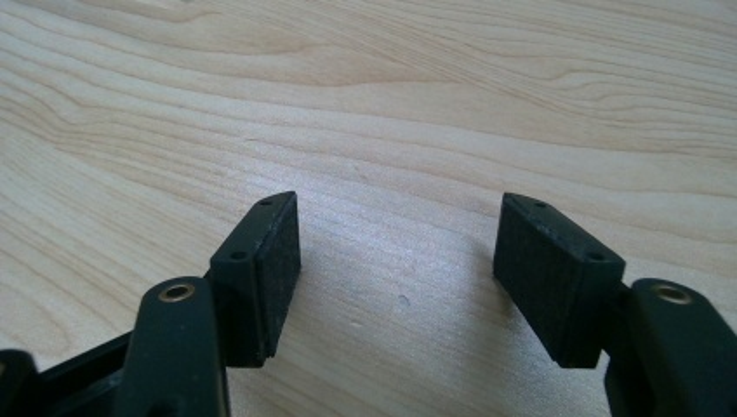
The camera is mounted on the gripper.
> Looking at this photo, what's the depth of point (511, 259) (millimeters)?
Depth: 88 millimeters.
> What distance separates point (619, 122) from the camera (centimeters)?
About 13.6 centimeters.
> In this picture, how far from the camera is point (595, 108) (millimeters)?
About 139 millimeters.
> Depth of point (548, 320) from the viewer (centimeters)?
7.5 centimeters or so.
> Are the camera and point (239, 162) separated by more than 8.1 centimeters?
Yes.
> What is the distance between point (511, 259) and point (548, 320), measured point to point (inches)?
About 0.7 inches, straight-line.
